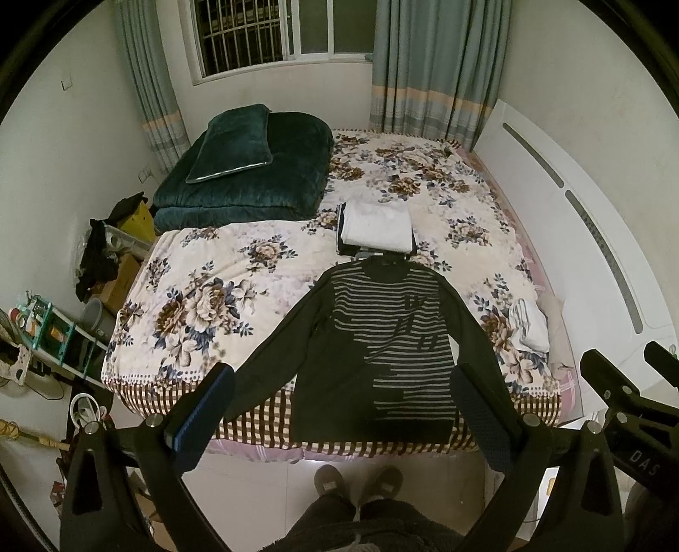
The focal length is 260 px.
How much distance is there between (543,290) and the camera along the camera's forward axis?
0.860 m

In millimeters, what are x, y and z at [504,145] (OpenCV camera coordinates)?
(1003, -868, 1173)

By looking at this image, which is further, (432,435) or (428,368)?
(428,368)

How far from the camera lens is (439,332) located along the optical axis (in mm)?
766

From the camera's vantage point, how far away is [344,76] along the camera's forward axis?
4.267 feet

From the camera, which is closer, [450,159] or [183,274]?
[183,274]

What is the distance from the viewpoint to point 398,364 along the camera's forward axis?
0.719m

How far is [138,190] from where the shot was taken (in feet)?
5.034

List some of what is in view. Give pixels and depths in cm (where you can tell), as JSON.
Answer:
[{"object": "white headboard", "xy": [573, 212]}, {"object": "floral blanket", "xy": [212, 288], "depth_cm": 86.4}, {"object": "pillow", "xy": [236, 144], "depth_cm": 98.9}, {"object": "crumpled white garment", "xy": [528, 325], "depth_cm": 70.2}]

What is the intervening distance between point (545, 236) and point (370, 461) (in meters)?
1.194

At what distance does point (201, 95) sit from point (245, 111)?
29.32 inches

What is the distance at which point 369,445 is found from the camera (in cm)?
59.9

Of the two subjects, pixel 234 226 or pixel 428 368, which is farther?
pixel 234 226

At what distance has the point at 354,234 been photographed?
34.81 inches

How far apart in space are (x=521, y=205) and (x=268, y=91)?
1.786 metres

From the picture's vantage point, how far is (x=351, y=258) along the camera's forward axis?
0.940m

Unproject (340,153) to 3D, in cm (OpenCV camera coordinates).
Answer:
(0.0, -74.4, 129.4)

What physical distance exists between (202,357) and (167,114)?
185.8 cm
